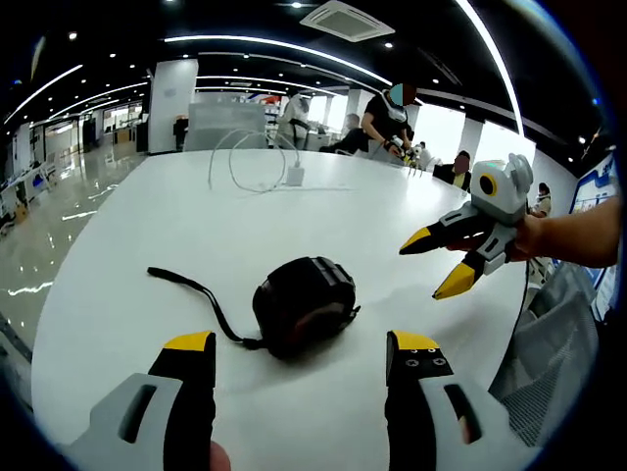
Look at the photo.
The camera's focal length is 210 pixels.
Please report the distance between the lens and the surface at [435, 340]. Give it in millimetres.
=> 201
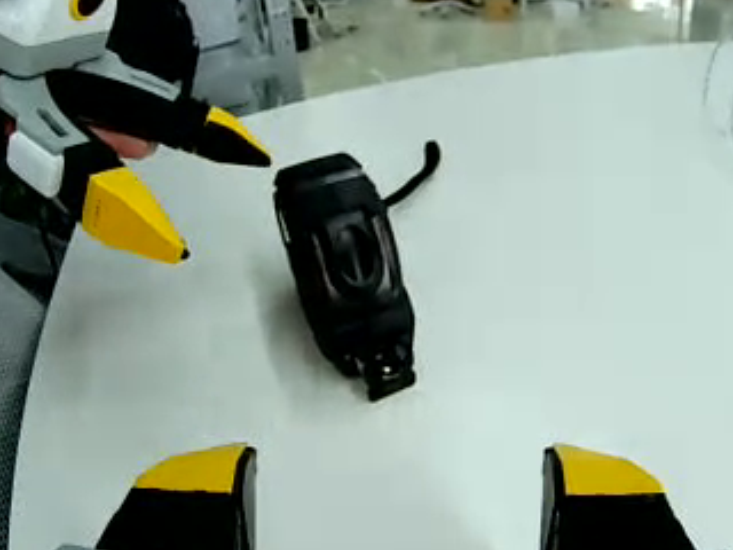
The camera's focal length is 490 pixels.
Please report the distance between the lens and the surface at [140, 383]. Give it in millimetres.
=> 245
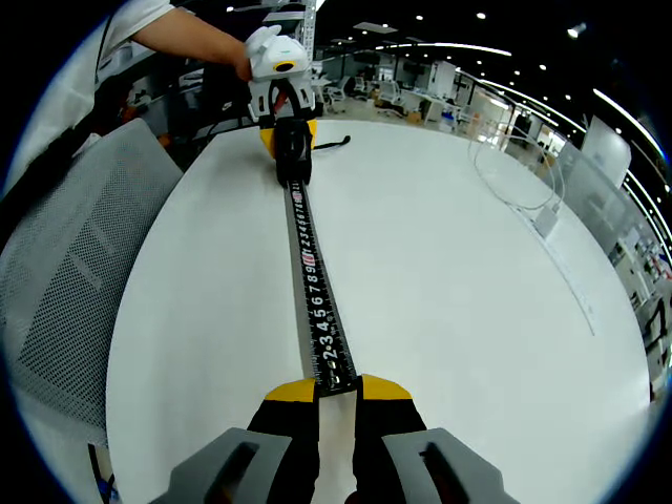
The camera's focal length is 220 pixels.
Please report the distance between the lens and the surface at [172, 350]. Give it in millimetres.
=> 124
